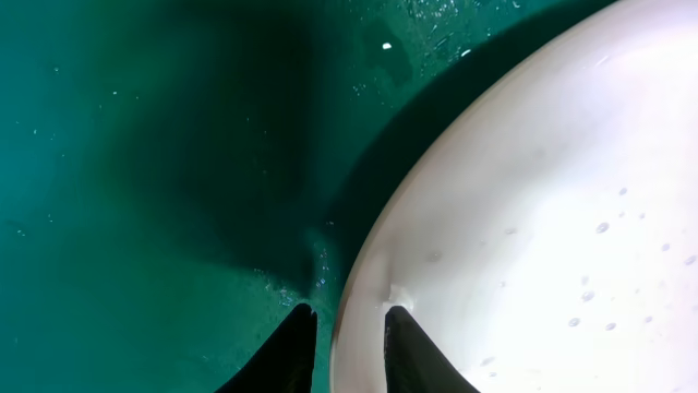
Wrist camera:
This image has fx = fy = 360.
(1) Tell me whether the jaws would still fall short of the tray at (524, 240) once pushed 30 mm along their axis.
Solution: No.
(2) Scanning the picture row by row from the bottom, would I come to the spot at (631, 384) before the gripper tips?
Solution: Yes.
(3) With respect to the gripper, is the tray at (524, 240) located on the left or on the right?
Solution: Right.
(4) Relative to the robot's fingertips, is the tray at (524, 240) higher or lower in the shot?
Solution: Higher.
